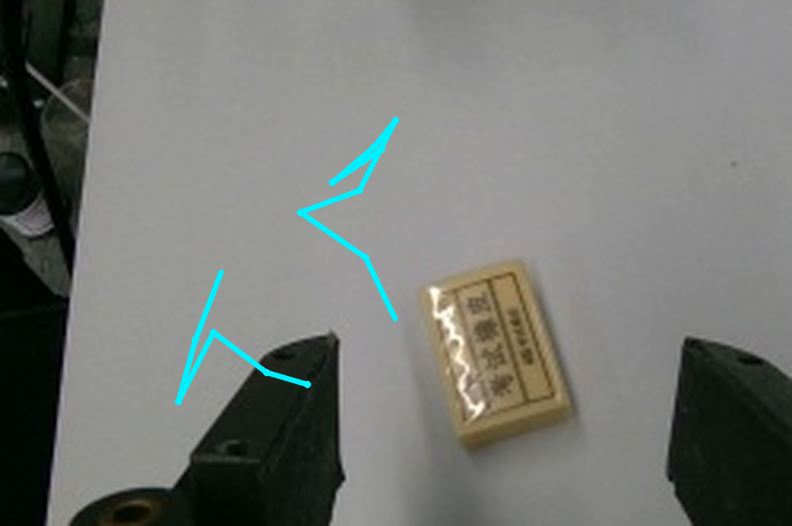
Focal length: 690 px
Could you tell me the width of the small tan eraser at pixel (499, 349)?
around 0.8 in
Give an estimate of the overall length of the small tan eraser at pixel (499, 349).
around 1.3 in
